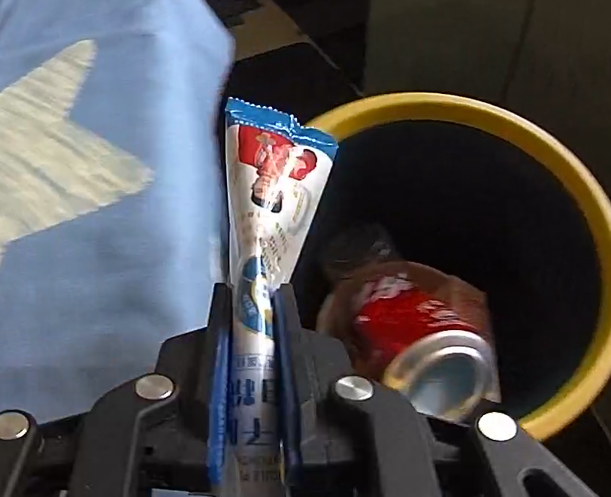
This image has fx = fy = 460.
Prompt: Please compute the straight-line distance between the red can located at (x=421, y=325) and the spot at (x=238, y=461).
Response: 16.6 centimeters.

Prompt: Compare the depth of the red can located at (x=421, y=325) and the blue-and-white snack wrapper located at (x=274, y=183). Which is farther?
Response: The red can.

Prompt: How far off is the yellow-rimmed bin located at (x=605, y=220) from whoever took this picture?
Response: 24.2 centimeters.

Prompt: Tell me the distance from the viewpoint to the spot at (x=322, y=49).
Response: 120.8 centimeters.

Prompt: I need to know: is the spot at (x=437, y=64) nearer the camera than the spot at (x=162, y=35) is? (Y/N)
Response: N.

